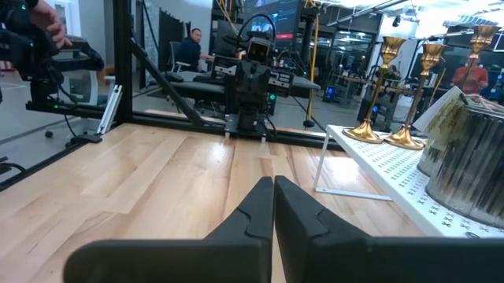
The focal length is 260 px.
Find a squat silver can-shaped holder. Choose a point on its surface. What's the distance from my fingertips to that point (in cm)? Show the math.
Where the fingertips would meet: pixel (275, 186), depth: about 10.9 cm
Squat silver can-shaped holder: pixel (466, 183), depth: about 22.1 cm
Ahead = object depth - fingertip depth = 22.1 - 10.9 = 11.2 cm
Right of the fingertips: about 17.8 cm
Down from the fingertips: about 1.7 cm
Total distance = sqrt(ahead^2 + right^2 + down^2) = sqrt(11.2^2 + 17.8^2 + 1.7^2) = 21.1 cm
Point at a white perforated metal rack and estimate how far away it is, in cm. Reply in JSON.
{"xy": [387, 161], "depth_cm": 33.6}
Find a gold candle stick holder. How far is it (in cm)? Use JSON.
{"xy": [361, 133], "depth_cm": 42.6}
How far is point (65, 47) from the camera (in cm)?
77.9
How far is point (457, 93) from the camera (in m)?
0.248
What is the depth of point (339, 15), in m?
4.505
